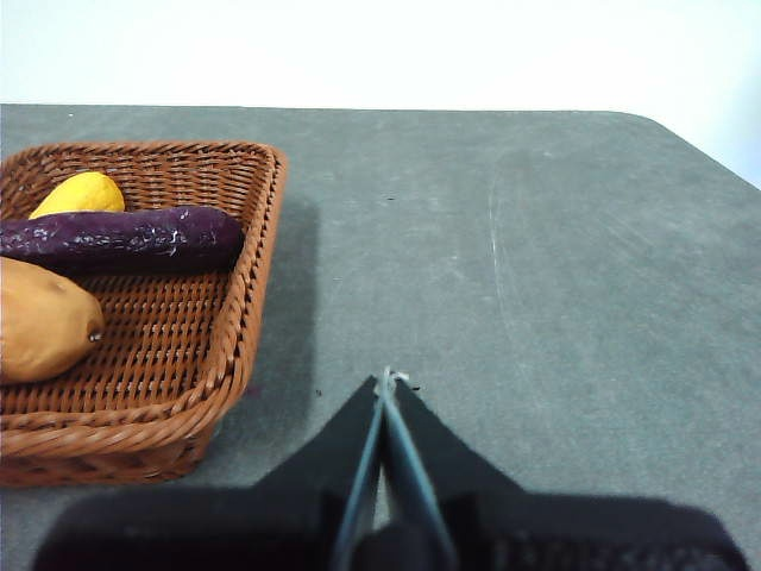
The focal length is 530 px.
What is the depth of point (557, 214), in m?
0.474
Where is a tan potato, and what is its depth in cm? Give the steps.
Pixel: (51, 320)
Edges: (52, 273), (52, 376)
Span in the image = 376 − 273 = 103 px
Actual span ≈ 5.1 cm
Distance = focal length × actual span / span in the image = 530 × 5.1 / 103 = 26.2 cm
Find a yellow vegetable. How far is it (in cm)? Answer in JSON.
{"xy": [86, 190], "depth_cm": 35.9}
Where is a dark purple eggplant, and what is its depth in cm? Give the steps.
Pixel: (181, 238)
Edges: (121, 213), (122, 272)
Span in the image = √((122 − 121)² + (272 − 213)²) = 59 px
Actual span ≈ 3.5 cm
Distance = focal length × actual span / span in the image = 530 × 3.5 / 59 = 31.4 cm
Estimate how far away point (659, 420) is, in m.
0.280
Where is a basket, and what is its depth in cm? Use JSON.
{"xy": [127, 416], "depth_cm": 19.6}
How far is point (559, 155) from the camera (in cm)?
60.1
